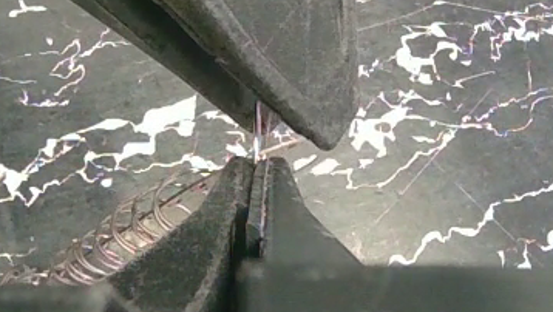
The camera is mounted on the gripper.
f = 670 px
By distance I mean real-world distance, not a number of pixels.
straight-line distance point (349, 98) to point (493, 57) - 0.269 m
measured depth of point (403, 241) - 0.321 m
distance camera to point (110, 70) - 0.309 m
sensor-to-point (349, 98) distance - 0.135 m
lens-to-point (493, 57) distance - 0.377 m
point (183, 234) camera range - 0.099 m
